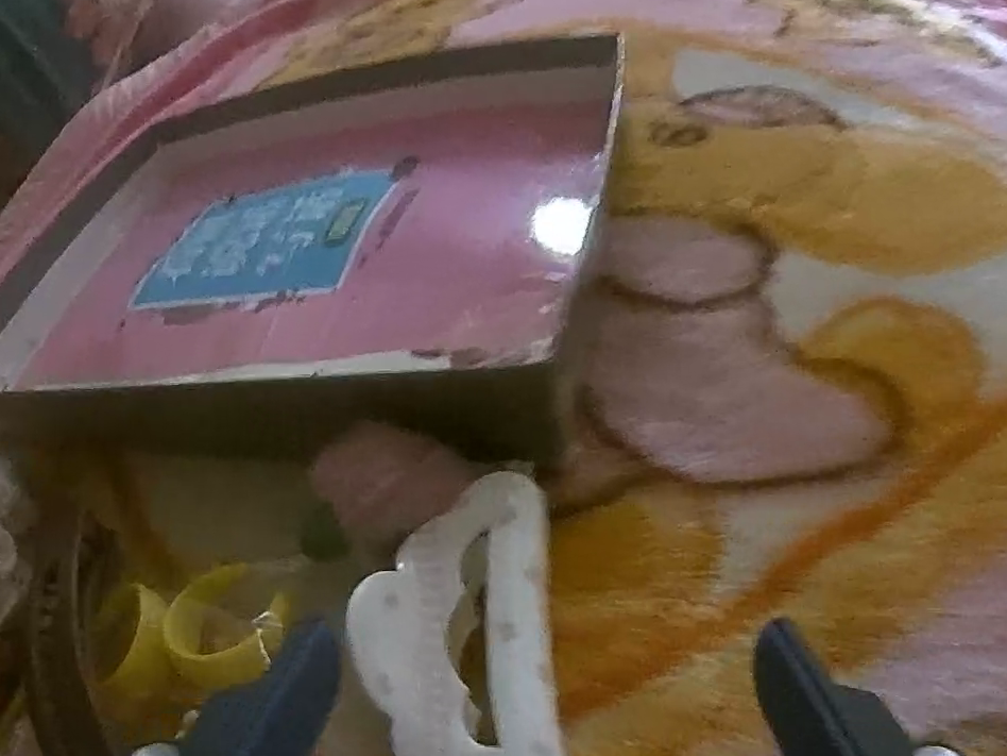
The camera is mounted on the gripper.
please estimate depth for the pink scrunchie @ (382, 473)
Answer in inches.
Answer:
Its depth is about 5.7 inches.
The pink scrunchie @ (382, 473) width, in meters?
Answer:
Probably around 0.029 meters.
